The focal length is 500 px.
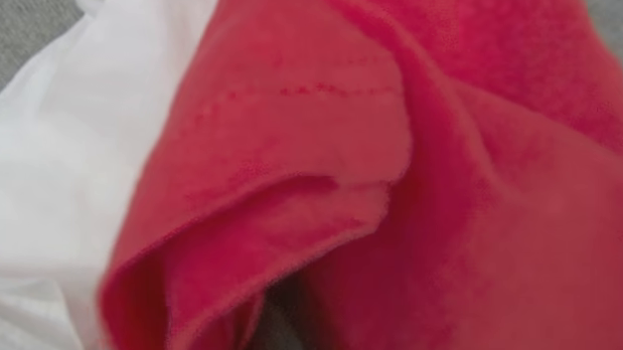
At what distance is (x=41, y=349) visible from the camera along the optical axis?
0.356ft

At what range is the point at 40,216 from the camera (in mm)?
115

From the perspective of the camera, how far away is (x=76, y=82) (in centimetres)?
11.6

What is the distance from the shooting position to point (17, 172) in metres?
0.117

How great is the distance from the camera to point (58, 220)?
0.115 metres

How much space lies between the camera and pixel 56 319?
0.362ft

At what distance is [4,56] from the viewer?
12.9 cm

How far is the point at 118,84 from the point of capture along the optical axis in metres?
0.113
